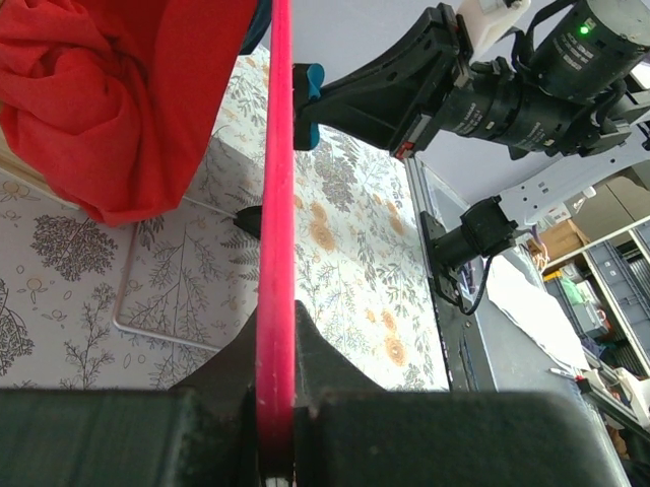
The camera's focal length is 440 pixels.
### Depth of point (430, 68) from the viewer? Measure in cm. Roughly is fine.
about 32 centimeters

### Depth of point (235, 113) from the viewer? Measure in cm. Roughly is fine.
about 58 centimeters

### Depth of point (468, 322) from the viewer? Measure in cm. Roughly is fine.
about 75 centimeters

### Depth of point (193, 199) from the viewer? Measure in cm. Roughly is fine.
about 44 centimeters

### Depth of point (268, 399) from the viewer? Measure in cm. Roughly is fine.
about 7 centimeters

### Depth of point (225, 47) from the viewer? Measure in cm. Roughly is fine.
about 30 centimeters

